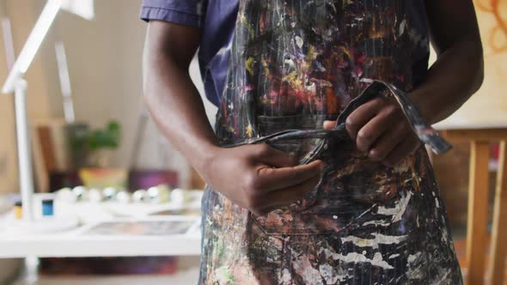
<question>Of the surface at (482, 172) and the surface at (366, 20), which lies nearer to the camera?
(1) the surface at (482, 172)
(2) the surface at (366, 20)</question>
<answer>2</answer>
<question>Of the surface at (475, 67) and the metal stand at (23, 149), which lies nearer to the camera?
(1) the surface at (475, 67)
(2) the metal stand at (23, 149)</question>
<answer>1</answer>
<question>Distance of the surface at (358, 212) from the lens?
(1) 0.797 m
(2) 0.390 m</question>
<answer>1</answer>
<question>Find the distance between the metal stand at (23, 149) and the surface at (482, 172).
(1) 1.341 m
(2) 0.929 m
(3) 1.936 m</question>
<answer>1</answer>
